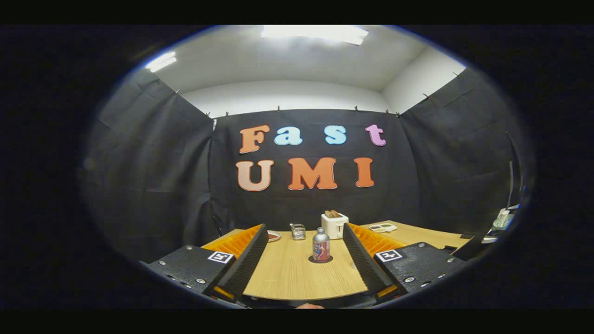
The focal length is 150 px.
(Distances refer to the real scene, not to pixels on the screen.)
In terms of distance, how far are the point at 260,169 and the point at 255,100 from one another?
97.5 centimetres

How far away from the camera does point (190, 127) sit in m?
0.948

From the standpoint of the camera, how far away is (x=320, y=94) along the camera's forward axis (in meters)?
1.514

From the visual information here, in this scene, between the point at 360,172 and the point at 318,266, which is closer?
the point at 318,266

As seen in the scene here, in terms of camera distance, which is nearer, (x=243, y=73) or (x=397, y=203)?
(x=397, y=203)

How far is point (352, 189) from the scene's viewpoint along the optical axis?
1050 millimetres

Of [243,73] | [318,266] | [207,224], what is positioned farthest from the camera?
[243,73]

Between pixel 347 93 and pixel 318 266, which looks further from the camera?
pixel 347 93

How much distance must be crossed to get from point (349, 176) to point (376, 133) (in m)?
0.484

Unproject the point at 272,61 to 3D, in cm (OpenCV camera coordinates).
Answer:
(-33.5, -150.3, 128.7)

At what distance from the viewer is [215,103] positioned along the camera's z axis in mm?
1469

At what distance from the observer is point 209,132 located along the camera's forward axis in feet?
3.819

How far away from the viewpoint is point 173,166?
30.71 inches

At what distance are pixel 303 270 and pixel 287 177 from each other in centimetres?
76.4

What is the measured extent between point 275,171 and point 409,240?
3.326 ft

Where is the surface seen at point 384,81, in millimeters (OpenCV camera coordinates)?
(1122, -1413, 1443)

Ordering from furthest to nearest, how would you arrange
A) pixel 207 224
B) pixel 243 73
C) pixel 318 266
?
pixel 243 73 > pixel 207 224 > pixel 318 266

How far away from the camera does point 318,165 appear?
1102mm

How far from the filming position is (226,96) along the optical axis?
149.3cm

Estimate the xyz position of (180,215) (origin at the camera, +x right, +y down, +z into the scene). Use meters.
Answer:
(-0.835, 0.336, 0.764)

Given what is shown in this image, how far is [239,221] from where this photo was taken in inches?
43.12

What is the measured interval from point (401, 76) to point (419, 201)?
170.3 cm

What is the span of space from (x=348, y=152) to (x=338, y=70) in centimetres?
131.1
